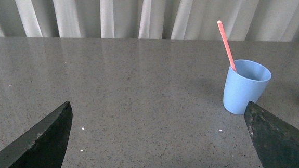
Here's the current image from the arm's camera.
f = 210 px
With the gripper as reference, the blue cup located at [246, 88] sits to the right.
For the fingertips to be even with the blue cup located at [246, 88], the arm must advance 24.1 cm.
